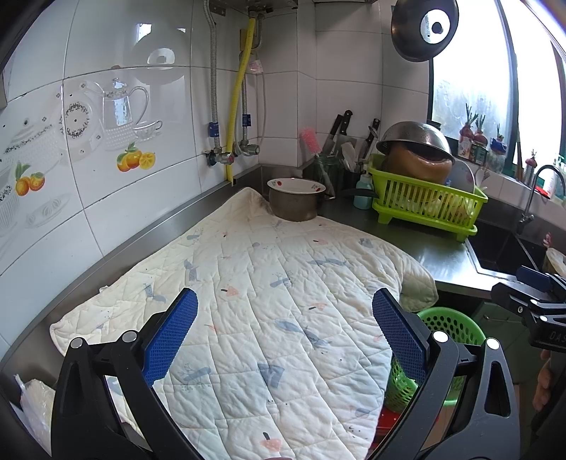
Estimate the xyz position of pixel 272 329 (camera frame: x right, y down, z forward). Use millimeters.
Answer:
(-22, 173, 346)

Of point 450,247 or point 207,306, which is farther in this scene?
point 450,247

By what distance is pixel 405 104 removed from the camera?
2.229 ft

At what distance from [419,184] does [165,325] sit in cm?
65.7

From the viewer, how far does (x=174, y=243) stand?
0.481 m

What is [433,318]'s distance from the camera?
1.422 feet

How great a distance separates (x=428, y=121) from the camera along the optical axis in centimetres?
69.3

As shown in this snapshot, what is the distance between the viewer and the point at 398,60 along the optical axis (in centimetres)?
59.0

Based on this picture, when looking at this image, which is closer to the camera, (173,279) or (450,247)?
(173,279)

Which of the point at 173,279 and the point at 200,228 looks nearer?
the point at 173,279

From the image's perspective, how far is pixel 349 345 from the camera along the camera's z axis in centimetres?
31.2

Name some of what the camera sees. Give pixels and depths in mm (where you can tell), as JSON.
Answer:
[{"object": "white plastic bag", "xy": [34, 407]}, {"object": "metal pot", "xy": [295, 202], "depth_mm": 635}, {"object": "lime dish rack", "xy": [425, 203], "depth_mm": 575}, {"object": "white quilted cloth", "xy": [265, 297], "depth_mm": 409}]

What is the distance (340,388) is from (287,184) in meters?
0.624

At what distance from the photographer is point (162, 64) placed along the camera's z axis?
326 millimetres

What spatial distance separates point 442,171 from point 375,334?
50.5 centimetres

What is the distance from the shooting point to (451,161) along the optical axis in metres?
0.506

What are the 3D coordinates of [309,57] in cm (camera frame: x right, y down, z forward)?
(9.5, -66.6, 65.1)

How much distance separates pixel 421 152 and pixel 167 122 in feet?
2.208
